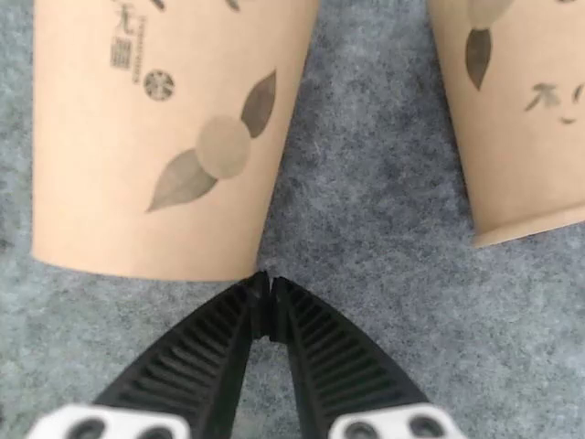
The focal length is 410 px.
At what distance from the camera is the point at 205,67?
3.34 inches

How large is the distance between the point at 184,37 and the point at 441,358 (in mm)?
123

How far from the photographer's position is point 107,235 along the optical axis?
0.284 ft

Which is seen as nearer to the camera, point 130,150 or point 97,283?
point 130,150

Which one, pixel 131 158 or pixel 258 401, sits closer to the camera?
pixel 131 158

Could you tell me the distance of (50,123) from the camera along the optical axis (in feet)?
0.285

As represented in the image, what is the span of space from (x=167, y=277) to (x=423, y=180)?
9.4cm

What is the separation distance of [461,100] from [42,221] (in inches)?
4.33

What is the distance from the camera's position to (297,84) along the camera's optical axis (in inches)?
4.19

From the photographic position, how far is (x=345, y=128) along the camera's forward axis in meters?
0.144

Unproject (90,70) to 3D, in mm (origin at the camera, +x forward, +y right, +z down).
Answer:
(82, -39, -28)

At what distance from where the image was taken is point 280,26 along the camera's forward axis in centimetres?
9.2

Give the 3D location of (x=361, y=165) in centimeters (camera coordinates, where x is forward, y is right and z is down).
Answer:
(14.3, 2.5, -1.7)

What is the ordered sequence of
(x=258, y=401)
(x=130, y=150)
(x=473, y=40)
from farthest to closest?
(x=258, y=401) → (x=473, y=40) → (x=130, y=150)

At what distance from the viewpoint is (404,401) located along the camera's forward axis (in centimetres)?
8.0

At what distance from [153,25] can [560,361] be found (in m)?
0.158

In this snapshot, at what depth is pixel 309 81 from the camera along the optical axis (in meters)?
0.144

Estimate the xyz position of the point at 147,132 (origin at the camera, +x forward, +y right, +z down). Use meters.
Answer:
(0.085, -0.029, -0.017)

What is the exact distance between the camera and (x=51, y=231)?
0.090 metres

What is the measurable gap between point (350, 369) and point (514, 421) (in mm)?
87

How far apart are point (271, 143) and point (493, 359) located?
0.105 meters

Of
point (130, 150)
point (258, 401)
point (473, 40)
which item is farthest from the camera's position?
point (258, 401)

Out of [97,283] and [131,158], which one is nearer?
[131,158]
